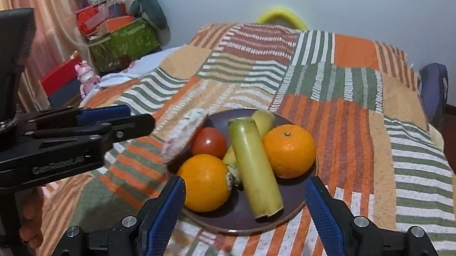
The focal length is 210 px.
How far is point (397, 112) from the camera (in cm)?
33.1
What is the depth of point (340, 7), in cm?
100.1
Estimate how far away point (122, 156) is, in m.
0.30
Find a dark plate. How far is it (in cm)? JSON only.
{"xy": [233, 217], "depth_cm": 21.7}
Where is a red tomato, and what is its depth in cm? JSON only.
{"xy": [209, 141], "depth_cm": 25.4}
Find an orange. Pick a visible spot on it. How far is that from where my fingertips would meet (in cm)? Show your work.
Where the fingertips would meet: pixel (245, 186), depth ≈ 12.9 cm
Orange: pixel (290, 147), depth ≈ 22.6 cm
Forward = object depth - fingertip depth = 22.6 - 12.9 = 9.7 cm
Right of the fingertips ≈ 5.0 cm
Down from the fingertips ≈ -1.5 cm
Distance = √(forward² + right² + down²) = √(9.7² + 5.0² + (-1.5)²) = 11.0 cm
